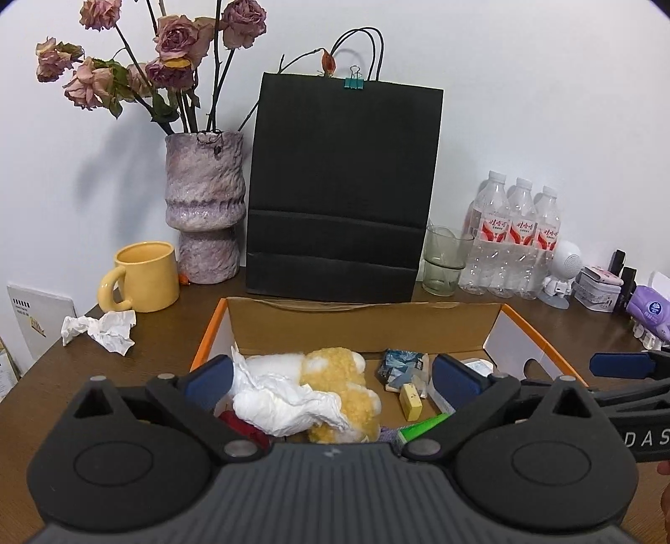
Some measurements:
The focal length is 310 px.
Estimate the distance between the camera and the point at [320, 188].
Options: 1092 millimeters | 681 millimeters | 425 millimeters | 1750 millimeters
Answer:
425 millimeters
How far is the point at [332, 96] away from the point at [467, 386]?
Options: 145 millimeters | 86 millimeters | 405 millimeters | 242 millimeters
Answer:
405 millimeters
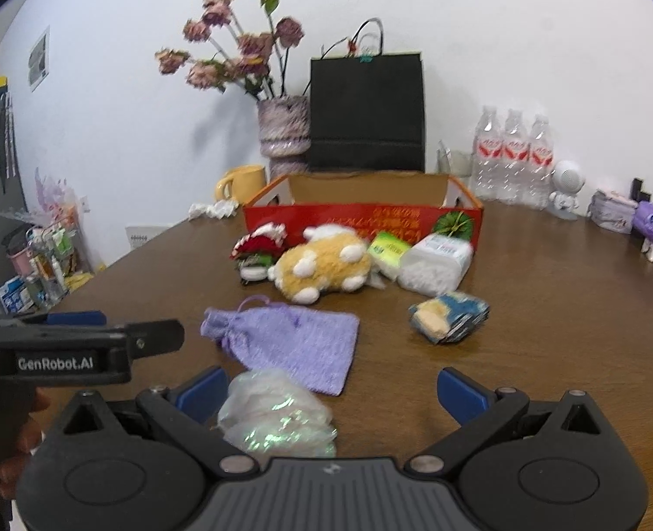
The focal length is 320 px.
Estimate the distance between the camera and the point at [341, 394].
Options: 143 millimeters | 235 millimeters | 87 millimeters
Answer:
235 millimeters
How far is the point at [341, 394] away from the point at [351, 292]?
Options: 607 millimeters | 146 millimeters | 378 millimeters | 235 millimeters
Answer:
146 millimeters
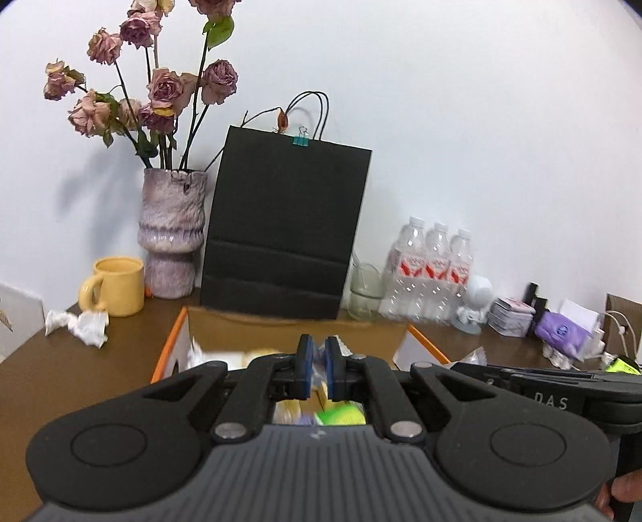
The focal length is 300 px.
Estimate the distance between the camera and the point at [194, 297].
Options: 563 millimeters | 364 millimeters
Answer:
563 millimeters
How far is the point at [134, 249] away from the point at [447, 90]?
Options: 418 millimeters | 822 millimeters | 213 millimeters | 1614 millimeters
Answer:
822 millimeters
